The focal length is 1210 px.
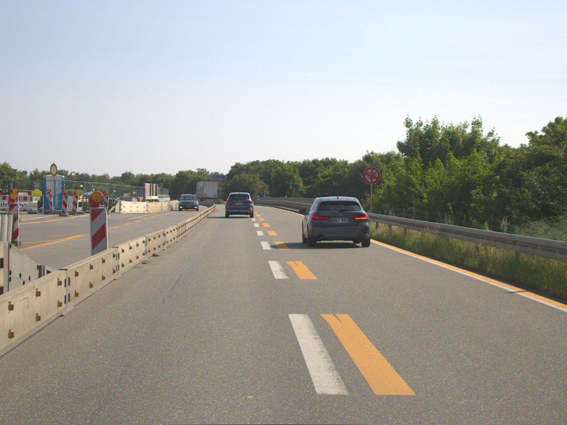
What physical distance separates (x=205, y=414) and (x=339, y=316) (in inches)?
261

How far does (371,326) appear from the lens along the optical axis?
14.1 meters

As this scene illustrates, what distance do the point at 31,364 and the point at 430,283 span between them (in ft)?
35.6

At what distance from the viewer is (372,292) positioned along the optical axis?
18.7 metres

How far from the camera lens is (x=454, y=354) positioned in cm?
1175

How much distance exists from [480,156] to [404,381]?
195 ft

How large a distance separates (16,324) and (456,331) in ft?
16.5

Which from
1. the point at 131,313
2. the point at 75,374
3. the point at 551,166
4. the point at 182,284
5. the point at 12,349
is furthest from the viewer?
the point at 551,166

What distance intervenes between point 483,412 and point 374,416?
813mm

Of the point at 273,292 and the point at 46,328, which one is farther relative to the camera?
the point at 273,292

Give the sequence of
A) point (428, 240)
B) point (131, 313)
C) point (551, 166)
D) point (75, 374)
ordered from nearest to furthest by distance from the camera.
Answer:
point (75, 374) < point (131, 313) < point (428, 240) < point (551, 166)

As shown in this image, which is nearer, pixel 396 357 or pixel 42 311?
pixel 396 357

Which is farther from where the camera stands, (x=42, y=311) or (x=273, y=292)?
(x=273, y=292)

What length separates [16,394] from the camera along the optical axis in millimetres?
9103

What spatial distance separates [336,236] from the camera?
33.3 metres

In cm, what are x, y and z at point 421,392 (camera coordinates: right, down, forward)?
(107, 139, 945)

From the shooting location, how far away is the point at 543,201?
37.2 m

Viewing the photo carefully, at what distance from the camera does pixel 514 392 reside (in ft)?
31.0

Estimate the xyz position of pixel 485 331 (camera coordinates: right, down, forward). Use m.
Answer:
(2.26, 1.32, 13.63)

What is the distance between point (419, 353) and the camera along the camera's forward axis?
38.5ft

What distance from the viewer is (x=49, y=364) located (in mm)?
10766

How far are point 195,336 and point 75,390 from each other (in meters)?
3.62

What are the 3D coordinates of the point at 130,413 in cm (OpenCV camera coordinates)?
(-107, 140, 847)
